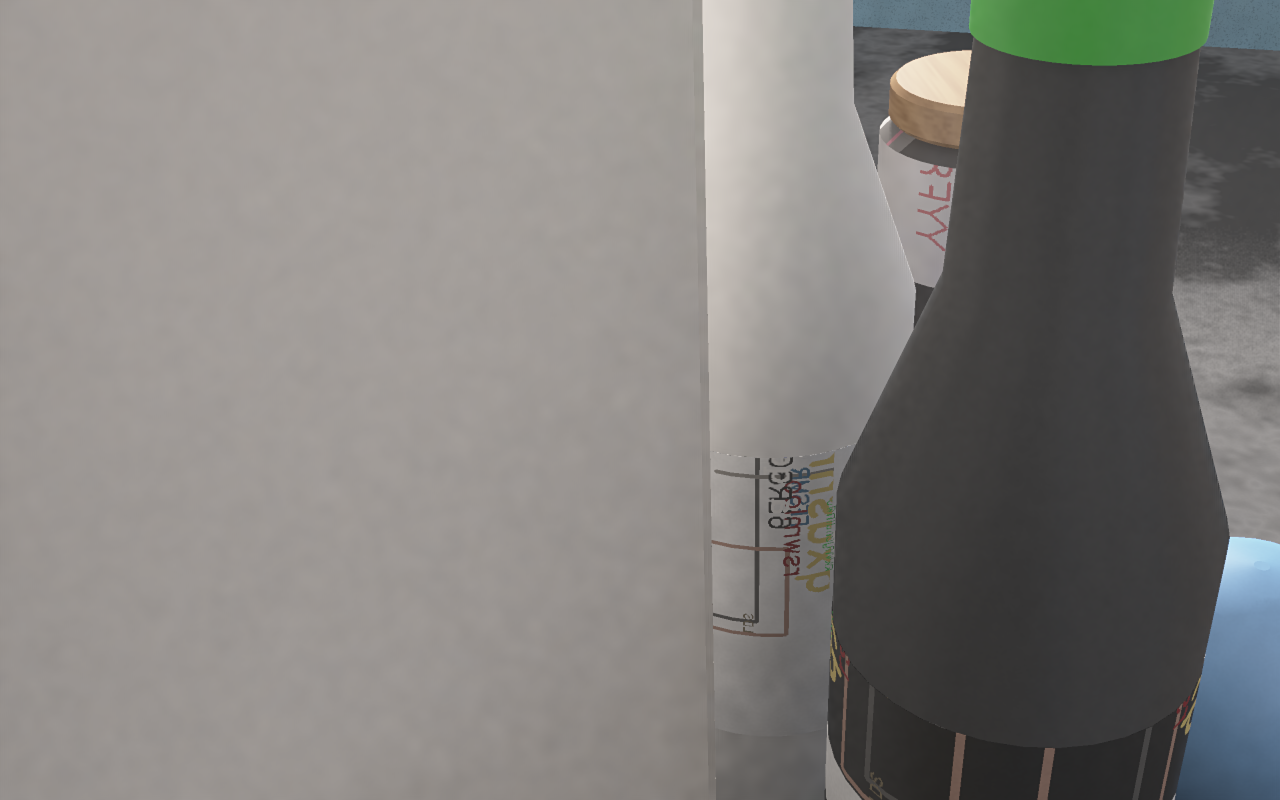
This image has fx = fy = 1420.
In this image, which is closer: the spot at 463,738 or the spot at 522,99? The spot at 522,99.
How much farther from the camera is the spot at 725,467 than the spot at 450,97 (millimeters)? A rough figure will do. ~114 millimeters.
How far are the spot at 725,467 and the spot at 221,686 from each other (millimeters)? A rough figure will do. ~124 millimeters.
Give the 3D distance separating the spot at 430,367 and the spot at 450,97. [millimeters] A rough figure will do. ~36 millimeters.
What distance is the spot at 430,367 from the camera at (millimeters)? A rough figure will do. ~185 millimeters.
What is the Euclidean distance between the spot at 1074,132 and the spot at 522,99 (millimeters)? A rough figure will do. ~69 millimeters.
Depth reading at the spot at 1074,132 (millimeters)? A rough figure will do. ~178 millimeters.
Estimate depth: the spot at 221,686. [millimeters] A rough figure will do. ~187 millimeters.
